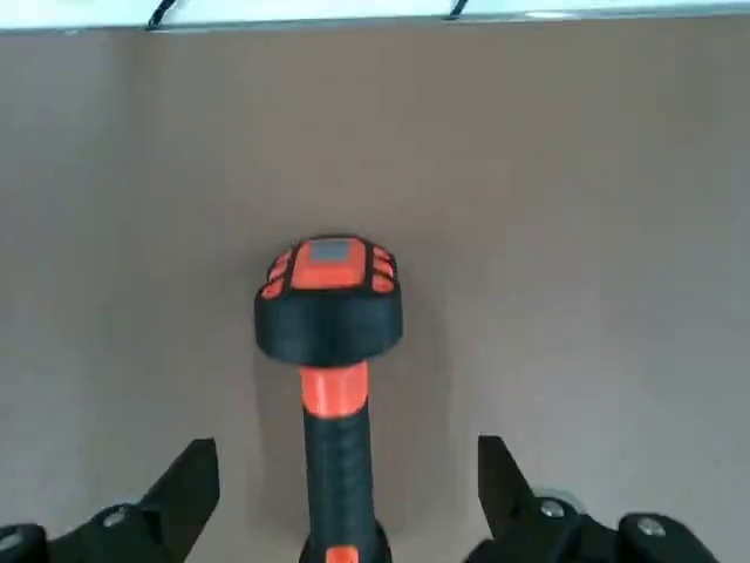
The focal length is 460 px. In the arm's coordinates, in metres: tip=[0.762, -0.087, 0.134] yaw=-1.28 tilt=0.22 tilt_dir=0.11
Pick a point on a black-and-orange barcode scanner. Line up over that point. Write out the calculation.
Black-and-orange barcode scanner: at (329, 316)
Going straight down, the gripper lands at: (353, 415)
Offset right in the picture ≈ -0.010 m
Offset up in the picture ≈ 0.045 m
Picture right, in the arm's axes = (cos(yaw), sin(yaw)) = (cos(-1.28), sin(-1.28)) = (0.287, -0.958)
Picture up, in the arm's axes = (-sin(yaw), cos(yaw)) = (0.958, 0.287)
Move = offset right × picture right + offset up × picture up = -0.010 × (0.287, -0.958) + 0.045 × (0.958, 0.287) = (0.040, 0.022) m
New position = tip + move = (0.762, -0.087) + (0.040, 0.022) = (0.802, -0.065) m
Length of the move = √(0.040² + 0.022²) = 0.046 m
Already lined up (within 0.02 m)? 0.046 ≥ 0.02, so no
